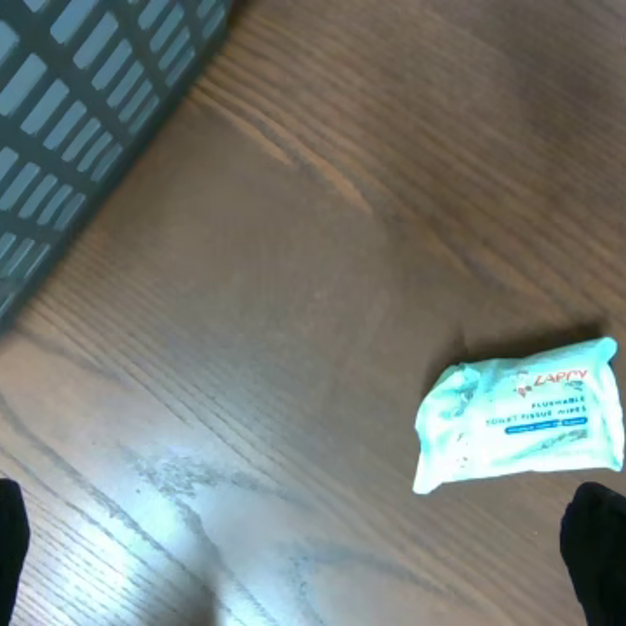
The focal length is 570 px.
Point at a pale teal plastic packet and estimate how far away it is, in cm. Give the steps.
Pixel: (517, 414)
Opposite edges: (415, 427), (618, 403)
Apparent span = √((618 - 415)² + (427 - 403)²) = 204 px
Actual span ≈ 11.9 cm
Depth = focal length × actual span / apparent span = 570 × 11.9 / 204 = 33.2 cm
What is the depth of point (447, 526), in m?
0.360
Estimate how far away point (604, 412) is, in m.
0.330
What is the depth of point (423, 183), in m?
0.372
